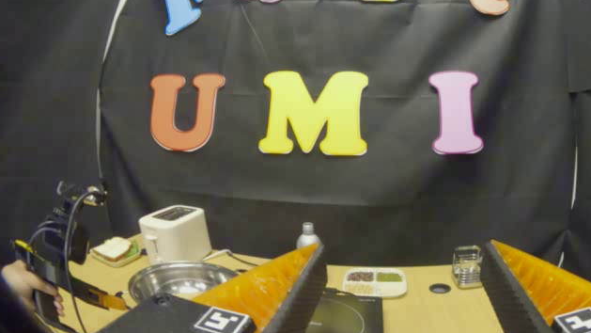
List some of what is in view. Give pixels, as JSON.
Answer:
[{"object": "pot", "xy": [159, 275]}]

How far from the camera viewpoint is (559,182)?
0.705m

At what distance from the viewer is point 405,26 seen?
2.981 feet

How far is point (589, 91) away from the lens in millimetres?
578

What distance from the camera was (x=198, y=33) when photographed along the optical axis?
109.1cm

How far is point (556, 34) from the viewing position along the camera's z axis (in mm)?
680

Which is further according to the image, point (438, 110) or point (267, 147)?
point (267, 147)

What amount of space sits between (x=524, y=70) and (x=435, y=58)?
0.329 m

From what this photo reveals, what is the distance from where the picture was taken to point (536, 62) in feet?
2.383

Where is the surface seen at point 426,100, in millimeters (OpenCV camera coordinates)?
(414, -242, 878)

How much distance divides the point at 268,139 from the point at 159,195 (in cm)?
53.5

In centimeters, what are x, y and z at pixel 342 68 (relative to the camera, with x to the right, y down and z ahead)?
(14.9, -38.0, 97.4)

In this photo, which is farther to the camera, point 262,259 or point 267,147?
point 267,147

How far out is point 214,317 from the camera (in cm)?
8.7

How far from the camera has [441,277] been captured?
2.274ft

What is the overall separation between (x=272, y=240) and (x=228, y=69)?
0.703 metres

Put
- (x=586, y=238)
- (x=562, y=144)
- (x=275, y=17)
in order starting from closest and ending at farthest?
(x=586, y=238), (x=562, y=144), (x=275, y=17)

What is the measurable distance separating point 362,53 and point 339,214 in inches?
24.68
